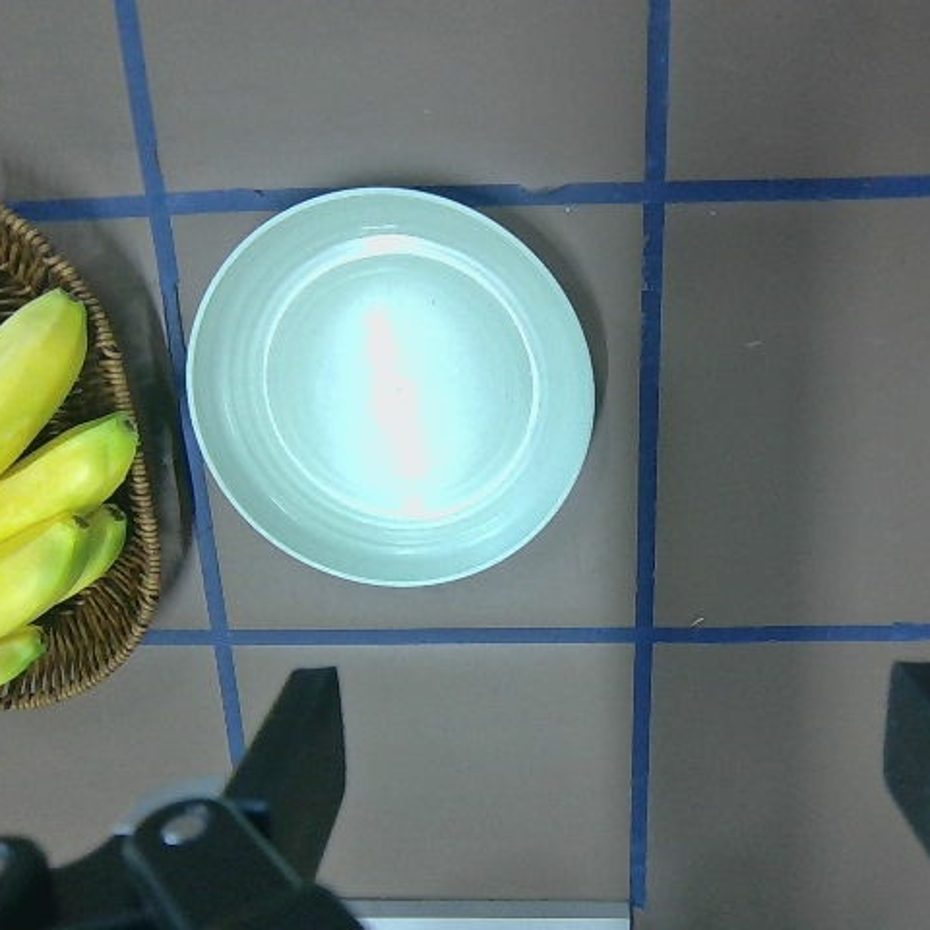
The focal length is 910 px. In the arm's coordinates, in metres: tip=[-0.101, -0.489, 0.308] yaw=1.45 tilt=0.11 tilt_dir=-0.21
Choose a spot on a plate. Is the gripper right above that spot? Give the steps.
Plate: at (392, 372)
Spot straight below the gripper: (590, 358)
Gap right in the image: about -0.098 m
Gap up in the image: about -0.008 m
Image right, in the arm's axes = (cos(yaw), sin(yaw)) = (cos(1.45), sin(1.45)) = (0.121, 0.993)
Image up, in the arm's axes = (-sin(yaw), cos(yaw)) = (-0.993, 0.121)
Move = gap right * image right + gap up * image up = -0.098 * (0.121, 0.993) + (-0.008) * (-0.993, 0.121) = (-0.004, -0.098) m
Goal = tip + move = (-0.101, -0.489) + (-0.004, -0.098) = (-0.105, -0.587) m
Distance to move = sqrt((-0.004)^2 + (-0.098)^2) = 0.098 m
Lined up (within 0.02 m)? 0.098 >= 0.02, so no
